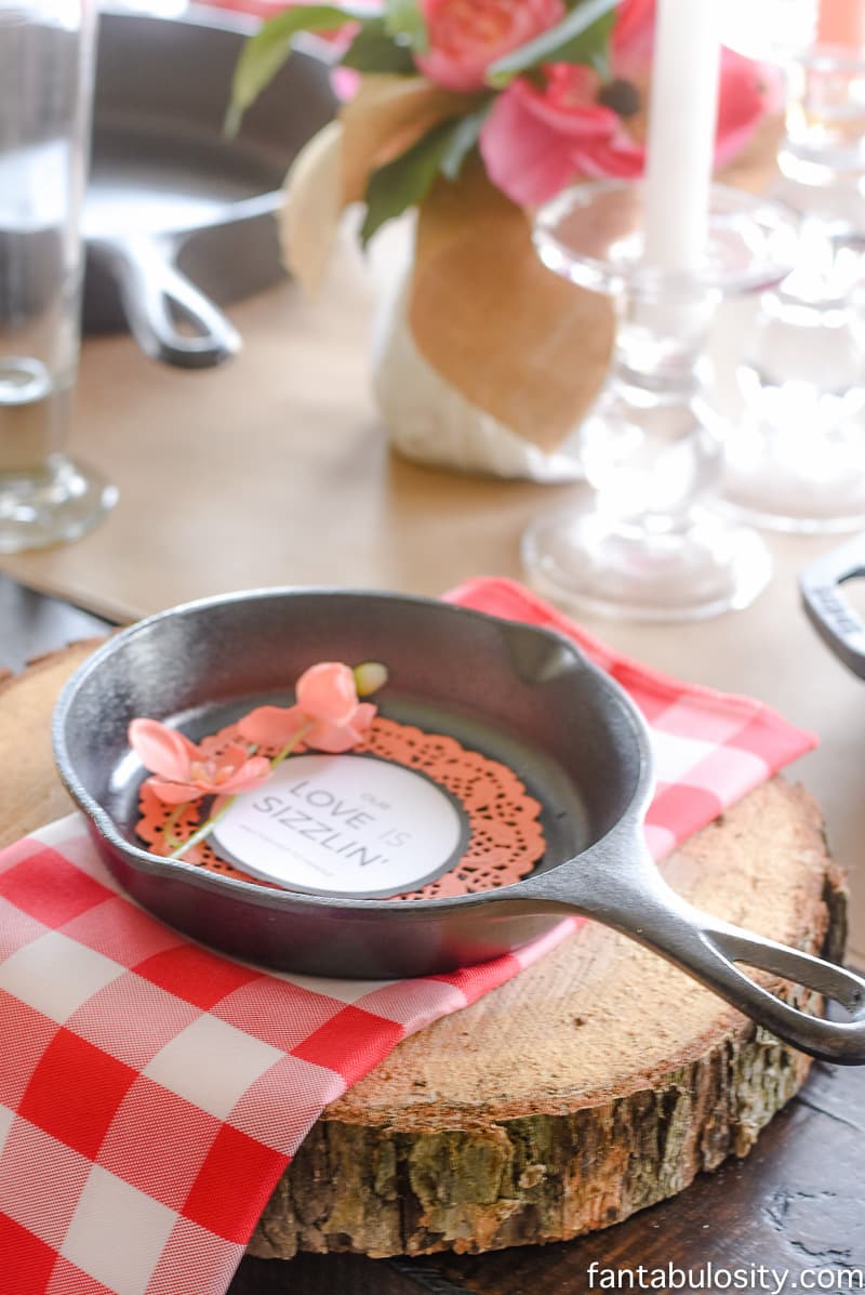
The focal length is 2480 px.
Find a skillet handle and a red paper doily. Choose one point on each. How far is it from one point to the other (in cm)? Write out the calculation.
Skillet handle: pixel (158, 302), depth ≈ 81.6 cm
Red paper doily: pixel (424, 754), depth ≈ 65.7 cm
Gap across the image ≈ 16.7 cm
Depth gap = 81.6 - 65.7 = 15.9 cm
Straight-line distance = √(gap across the image² + depth gap²) = √(16.7² + 15.9²) = 23.1 cm
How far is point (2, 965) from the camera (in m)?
0.59
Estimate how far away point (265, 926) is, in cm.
57.7
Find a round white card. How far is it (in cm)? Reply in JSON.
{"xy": [343, 828], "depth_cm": 62.6}
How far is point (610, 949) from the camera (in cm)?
61.3
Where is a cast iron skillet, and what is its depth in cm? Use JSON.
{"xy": [187, 179], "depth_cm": 105.2}
